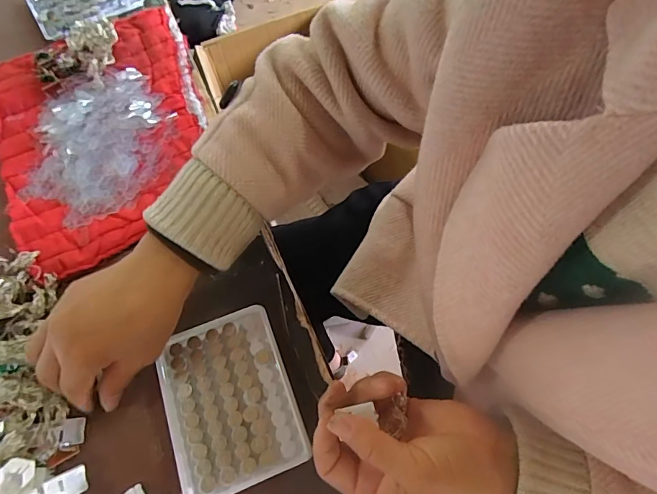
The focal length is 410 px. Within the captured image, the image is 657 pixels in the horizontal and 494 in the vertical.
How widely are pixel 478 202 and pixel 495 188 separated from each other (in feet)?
0.051

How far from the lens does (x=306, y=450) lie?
1.041ft

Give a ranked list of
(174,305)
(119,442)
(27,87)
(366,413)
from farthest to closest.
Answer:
(27,87)
(119,442)
(174,305)
(366,413)

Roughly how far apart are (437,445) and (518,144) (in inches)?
7.17

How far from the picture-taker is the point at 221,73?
2.915 feet

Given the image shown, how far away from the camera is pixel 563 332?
22.0 centimetres

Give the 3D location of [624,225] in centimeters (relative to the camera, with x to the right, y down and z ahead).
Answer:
(13.8, -1.0, 18.6)

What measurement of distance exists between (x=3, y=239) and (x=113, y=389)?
207 mm

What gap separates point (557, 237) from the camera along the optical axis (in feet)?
0.636

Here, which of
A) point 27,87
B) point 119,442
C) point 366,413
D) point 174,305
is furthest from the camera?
point 27,87

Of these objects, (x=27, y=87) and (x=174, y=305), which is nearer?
(x=174, y=305)

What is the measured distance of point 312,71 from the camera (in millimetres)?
305

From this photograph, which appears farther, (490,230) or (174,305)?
(174,305)

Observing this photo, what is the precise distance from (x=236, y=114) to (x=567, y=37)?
218 millimetres

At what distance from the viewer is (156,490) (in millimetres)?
325

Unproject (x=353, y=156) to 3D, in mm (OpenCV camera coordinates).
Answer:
(23, -82, 370)

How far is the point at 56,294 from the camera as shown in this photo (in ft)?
1.247

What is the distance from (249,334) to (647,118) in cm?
30.3

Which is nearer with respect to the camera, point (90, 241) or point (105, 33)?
point (90, 241)

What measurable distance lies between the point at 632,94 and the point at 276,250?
30.7cm

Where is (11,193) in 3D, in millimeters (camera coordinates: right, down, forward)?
(-322, -55, 431)

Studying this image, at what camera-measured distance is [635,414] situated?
0.662 ft

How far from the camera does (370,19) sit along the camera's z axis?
10.91 inches
